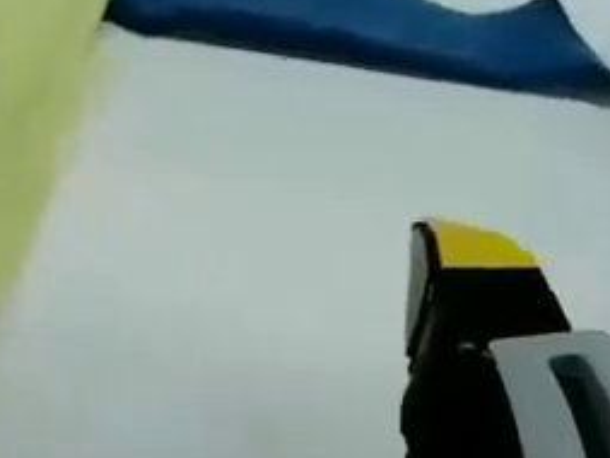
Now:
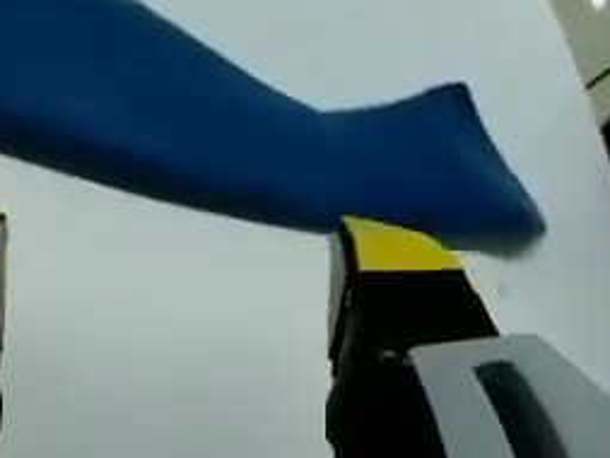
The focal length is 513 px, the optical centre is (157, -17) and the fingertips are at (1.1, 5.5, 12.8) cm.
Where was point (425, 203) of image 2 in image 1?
[541, 71]
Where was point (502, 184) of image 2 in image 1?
[591, 58]
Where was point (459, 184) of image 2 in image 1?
[562, 59]
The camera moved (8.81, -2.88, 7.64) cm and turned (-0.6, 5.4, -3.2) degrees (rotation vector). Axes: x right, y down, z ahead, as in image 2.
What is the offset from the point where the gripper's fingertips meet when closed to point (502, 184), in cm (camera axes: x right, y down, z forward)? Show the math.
Same point in image 1: (591, 58)
Lens distortion: too large to triangulate
Depth ≈ 16.8 cm
Right of the camera ≈ 14.6 cm
Down from the camera ≈ 8.5 cm
Offset = (right, down, depth) − fingertips = (14.6, 8.5, 16.8) − (1.1, 5.5, 12.8) = (13.5, 3.0, 4.0) cm
Between the fingers? no
